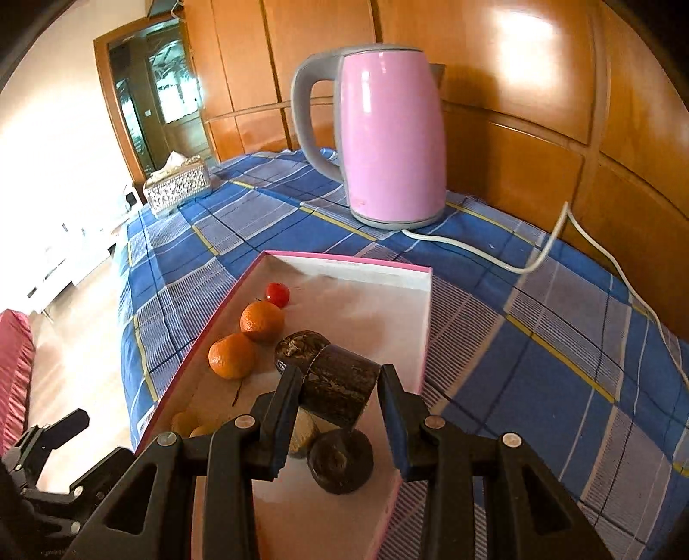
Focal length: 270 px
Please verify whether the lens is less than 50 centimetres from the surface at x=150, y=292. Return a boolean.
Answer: True
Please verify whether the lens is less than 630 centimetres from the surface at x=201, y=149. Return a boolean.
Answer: True
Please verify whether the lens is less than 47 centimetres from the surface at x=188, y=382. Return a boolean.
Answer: True
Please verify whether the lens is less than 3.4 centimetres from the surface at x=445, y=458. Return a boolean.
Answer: False
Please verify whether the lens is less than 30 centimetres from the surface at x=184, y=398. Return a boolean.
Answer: True
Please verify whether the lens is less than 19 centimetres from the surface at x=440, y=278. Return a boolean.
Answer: False
